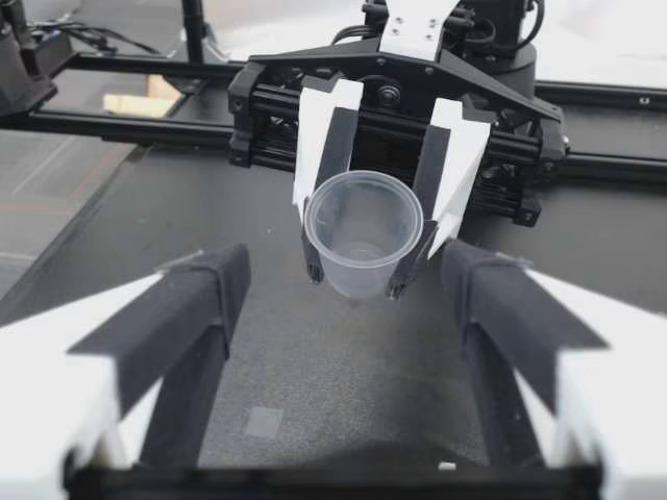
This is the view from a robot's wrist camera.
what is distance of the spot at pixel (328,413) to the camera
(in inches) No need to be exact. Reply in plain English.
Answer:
Around 15 in.
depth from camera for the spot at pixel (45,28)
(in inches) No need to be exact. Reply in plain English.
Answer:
32 in from the camera.
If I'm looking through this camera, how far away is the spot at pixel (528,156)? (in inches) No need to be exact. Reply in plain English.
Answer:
The spot at pixel (528,156) sits about 12 in away.
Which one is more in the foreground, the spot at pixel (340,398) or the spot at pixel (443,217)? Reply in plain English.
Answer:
The spot at pixel (443,217) is closest.
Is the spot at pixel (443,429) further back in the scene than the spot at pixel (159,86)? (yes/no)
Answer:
no
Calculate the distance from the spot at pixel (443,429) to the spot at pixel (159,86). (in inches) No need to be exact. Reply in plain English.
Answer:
24 in
